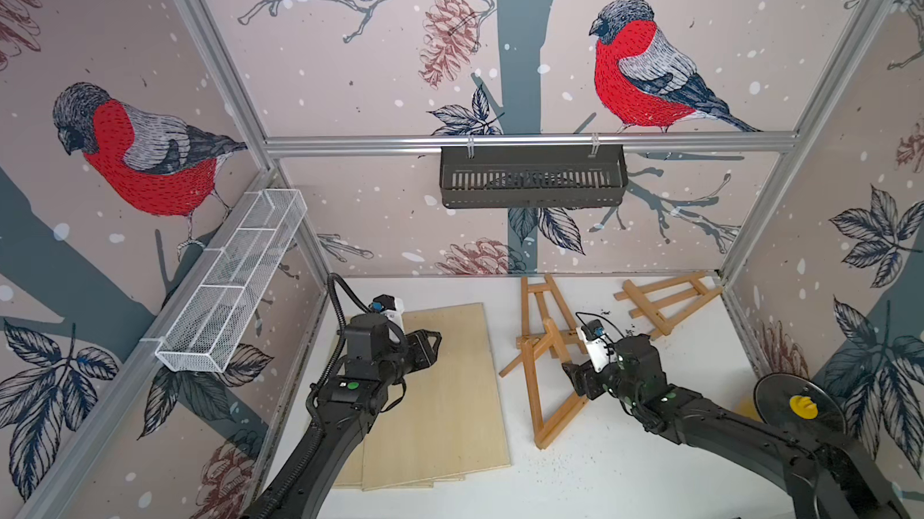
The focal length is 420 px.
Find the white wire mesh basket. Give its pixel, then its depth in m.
(206, 330), 0.720 m
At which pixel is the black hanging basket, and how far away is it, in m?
(493, 177), 1.077 m
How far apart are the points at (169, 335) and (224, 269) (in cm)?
17.4
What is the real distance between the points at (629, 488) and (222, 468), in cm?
80.6
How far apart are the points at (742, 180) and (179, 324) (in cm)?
122.0
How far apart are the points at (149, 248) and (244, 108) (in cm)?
36.4
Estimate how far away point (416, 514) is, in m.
0.831
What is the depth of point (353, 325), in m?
0.627
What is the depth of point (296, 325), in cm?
113.5
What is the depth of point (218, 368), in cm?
65.5
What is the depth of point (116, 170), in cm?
62.1
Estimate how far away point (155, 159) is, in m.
0.695
